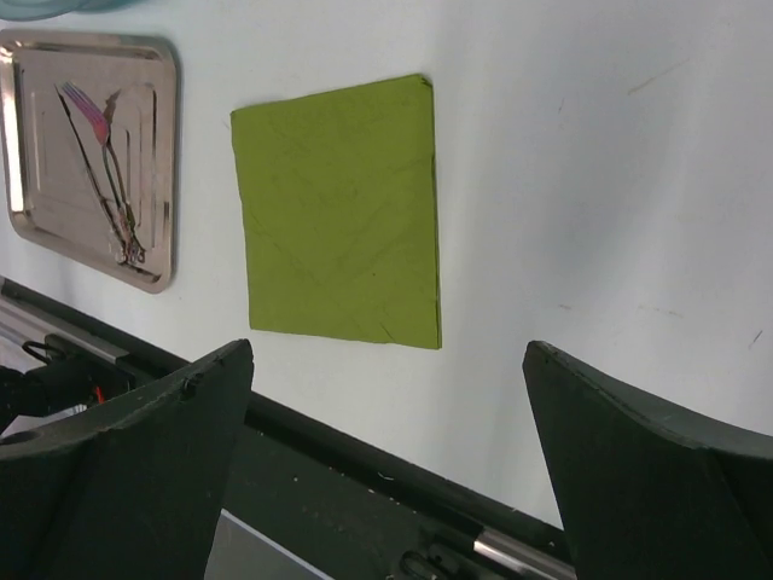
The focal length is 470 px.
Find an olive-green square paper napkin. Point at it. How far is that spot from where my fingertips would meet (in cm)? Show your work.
Where the fingertips would meet: pixel (388, 346), depth: about 14.9 cm
Olive-green square paper napkin: pixel (344, 212), depth: about 38.0 cm
Forward = object depth - fingertip depth = 38.0 - 14.9 = 23.1 cm
Right of the fingertips: about -3.7 cm
Down from the fingertips: about -8.2 cm
Straight-line distance = sqrt(forward^2 + right^2 + down^2) = sqrt(23.1^2 + (-3.7)^2 + (-8.2)^2) = 24.8 cm
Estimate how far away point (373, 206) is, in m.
0.365
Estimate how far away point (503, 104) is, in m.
0.307
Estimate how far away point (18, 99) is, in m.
0.604
